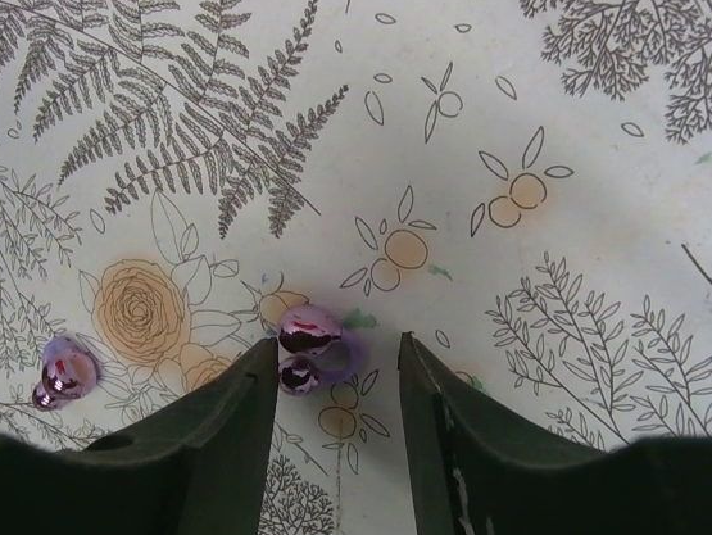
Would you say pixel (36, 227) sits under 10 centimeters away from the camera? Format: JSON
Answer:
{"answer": false}
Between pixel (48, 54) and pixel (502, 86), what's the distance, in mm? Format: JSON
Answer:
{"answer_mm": 151}
